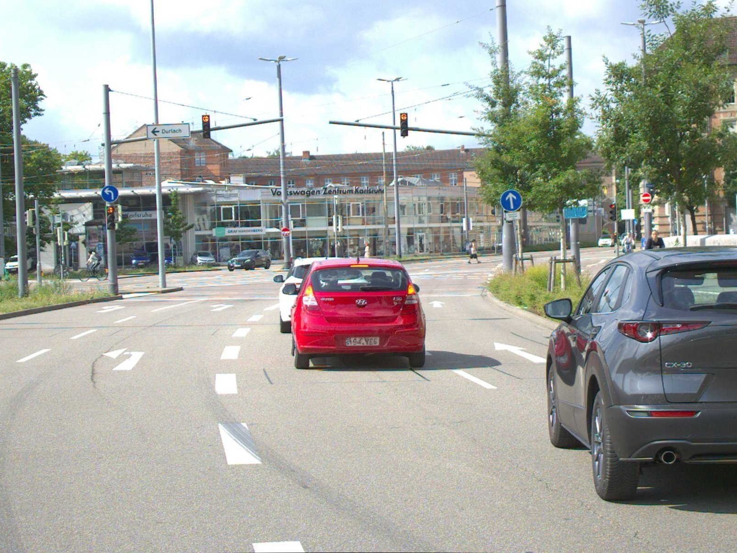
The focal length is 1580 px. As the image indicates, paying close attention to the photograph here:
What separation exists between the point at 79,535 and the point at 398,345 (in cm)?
1170

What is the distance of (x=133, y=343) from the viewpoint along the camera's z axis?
2706cm

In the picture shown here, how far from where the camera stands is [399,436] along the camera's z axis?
13212mm

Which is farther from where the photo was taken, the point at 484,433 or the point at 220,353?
the point at 220,353

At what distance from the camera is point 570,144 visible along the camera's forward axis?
1397 inches

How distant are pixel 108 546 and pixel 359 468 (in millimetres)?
3209

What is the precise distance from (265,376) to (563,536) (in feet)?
37.3

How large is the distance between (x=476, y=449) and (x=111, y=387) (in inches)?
275

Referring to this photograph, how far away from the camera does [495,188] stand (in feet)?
154

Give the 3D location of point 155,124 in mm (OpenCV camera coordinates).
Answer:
(-7357, -5188, 54249)

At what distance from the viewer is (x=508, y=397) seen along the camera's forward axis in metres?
16.6

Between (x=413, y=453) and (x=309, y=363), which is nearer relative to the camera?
(x=413, y=453)

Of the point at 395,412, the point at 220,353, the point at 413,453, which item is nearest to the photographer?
the point at 413,453

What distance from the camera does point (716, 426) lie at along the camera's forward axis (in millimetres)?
8557

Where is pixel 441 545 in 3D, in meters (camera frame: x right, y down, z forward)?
(0.38, 1.40, 8.30)

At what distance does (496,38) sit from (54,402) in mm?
32131

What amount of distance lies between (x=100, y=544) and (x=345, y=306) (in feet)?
39.4

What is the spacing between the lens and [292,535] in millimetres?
8534

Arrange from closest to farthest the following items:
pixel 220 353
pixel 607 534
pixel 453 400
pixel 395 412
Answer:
pixel 607 534 → pixel 395 412 → pixel 453 400 → pixel 220 353

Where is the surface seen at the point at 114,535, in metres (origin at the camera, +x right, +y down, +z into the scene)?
(-1.40, 1.42, 8.70)

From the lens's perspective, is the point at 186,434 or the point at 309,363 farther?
the point at 309,363

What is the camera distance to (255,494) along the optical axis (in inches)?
396

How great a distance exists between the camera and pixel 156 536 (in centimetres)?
861
